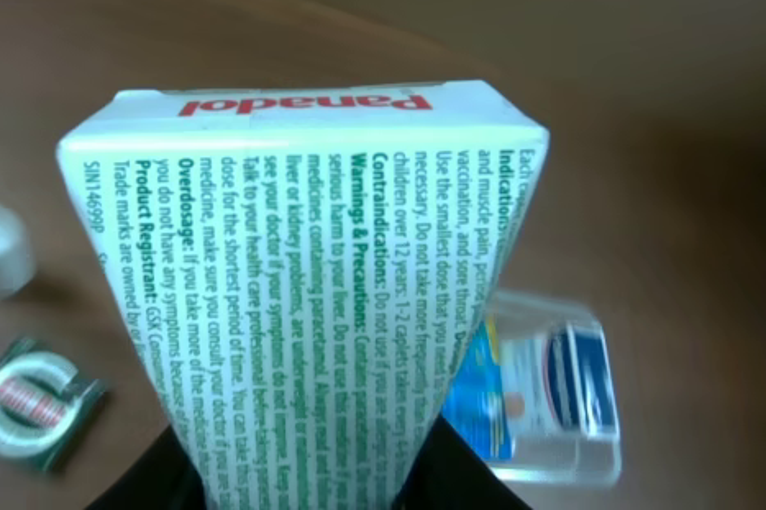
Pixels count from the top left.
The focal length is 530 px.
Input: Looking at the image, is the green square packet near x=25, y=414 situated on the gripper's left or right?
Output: Left
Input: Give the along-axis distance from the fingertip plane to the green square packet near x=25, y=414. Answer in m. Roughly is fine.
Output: About 0.17 meters
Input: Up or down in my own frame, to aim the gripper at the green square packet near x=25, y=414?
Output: Down
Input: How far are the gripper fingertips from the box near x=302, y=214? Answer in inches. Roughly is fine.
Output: About 2 inches
